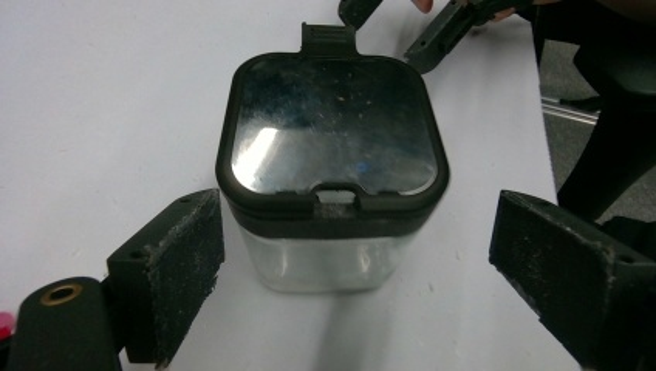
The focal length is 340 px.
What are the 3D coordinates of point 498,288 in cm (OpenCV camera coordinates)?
(8.9, 5.3, 17.4)

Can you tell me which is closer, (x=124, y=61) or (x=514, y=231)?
(x=514, y=231)

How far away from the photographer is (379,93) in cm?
12.0

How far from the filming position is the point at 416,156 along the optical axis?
0.347 ft

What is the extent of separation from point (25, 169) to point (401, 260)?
0.23 meters

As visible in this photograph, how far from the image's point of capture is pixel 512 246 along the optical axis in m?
0.08

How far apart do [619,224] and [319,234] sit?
337mm

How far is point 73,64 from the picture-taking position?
25.6 cm

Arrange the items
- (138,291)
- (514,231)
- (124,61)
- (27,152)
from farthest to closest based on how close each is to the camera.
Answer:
1. (124,61)
2. (27,152)
3. (514,231)
4. (138,291)

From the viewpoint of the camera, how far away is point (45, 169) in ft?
0.67

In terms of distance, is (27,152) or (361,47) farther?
(361,47)

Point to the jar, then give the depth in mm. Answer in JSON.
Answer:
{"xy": [333, 178], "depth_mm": 99}

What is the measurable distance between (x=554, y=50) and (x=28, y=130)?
174.7 centimetres

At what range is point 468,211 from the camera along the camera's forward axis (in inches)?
7.82

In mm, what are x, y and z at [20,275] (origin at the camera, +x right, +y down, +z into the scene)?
(-154, 45, 167)

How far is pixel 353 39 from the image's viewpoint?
0.14 metres

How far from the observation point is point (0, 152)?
0.21 meters
